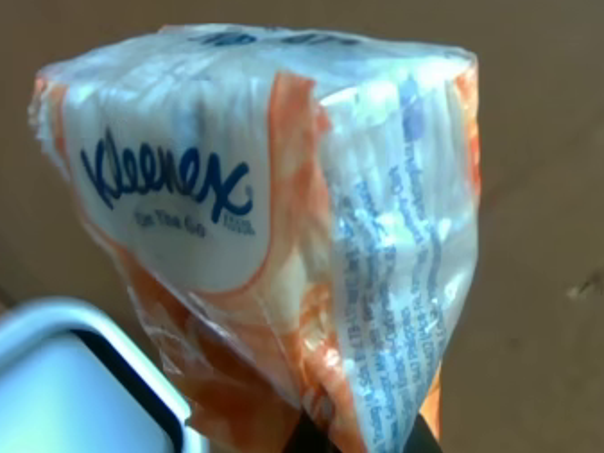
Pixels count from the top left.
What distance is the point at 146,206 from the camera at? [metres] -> It's 0.08 metres away.
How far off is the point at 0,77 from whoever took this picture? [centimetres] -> About 28 centimetres from the camera.
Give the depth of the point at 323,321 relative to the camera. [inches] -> About 3 inches.
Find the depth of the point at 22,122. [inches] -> Roughly 11 inches.
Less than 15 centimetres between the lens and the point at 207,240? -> Yes.
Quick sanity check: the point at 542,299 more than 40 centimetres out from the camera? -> No.
